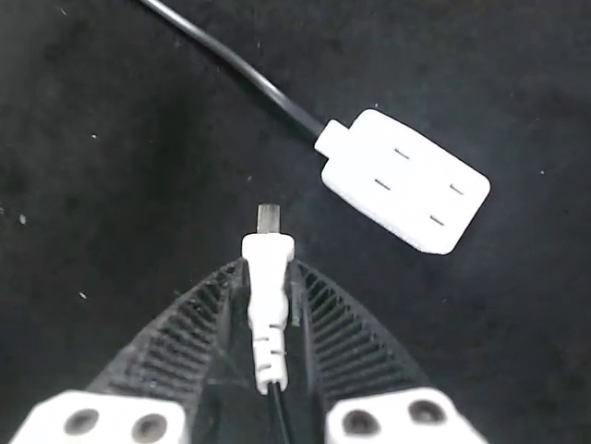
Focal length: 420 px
the white extension socket at (406, 180) breadth (centimeters): 3.1
line length the white two-prong plug at (266, 282) to the white extension socket at (406, 180) (centimeters): 5.5
max dimension of the white extension socket at (406, 180) (centimeters): 5.7
